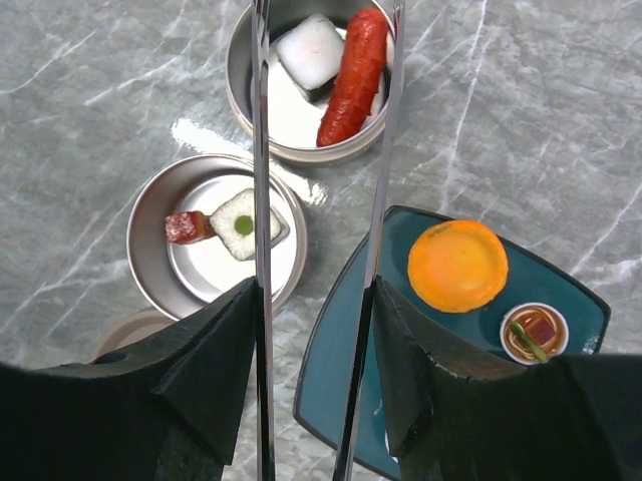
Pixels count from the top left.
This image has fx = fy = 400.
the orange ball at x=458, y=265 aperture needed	0.063 m.
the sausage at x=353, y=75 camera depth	0.249 m.
